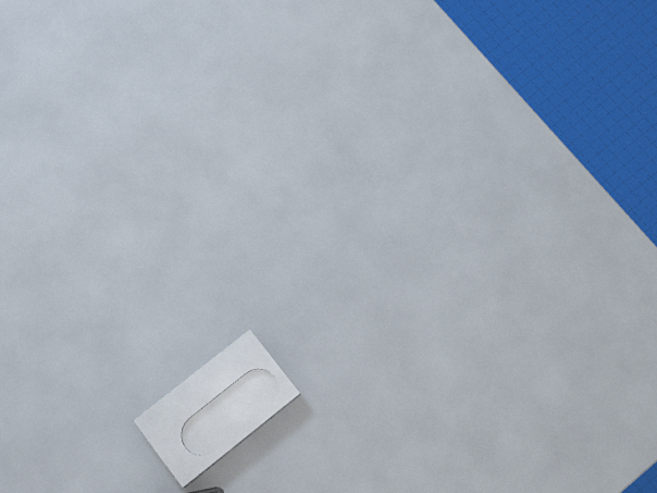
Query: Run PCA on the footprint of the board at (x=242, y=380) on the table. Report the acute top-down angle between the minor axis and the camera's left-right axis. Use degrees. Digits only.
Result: 54
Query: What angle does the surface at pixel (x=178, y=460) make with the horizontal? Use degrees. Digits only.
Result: 0
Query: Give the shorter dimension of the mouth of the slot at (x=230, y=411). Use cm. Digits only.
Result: 4
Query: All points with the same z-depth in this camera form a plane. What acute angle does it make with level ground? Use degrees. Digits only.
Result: 13
